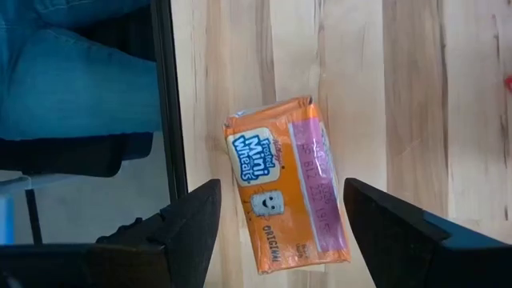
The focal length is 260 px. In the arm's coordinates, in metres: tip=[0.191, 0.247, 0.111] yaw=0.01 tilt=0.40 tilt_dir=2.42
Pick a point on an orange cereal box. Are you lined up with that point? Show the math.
Orange cereal box: at (276, 136)
Where the gripper would land: (285, 188)
Error right in the picture ≈ -0.004 m
Error up in the picture ≈ 0.022 m
Picture right, in the arm's axes = (cos(yaw), sin(yaw)) = (cos(0.01), sin(0.01)) = (1.000, 0.010)
Picture up, in the arm's axes = (-sin(yaw), cos(yaw)) = (-0.010, 1.000)
Move = error right × picture right + error up × picture up = -0.004 × (1.000, 0.010) + 0.022 × (-0.010, 1.000) = (-0.004, 0.022) m
Goal = tip + move = (0.191, 0.247) + (-0.004, 0.022) = (0.187, 0.269) m
Distance to move = √((-0.004)² + 0.022²) = 0.022 m
Lined up (within 0.02 m)? 0.022 ≥ 0.02, so no
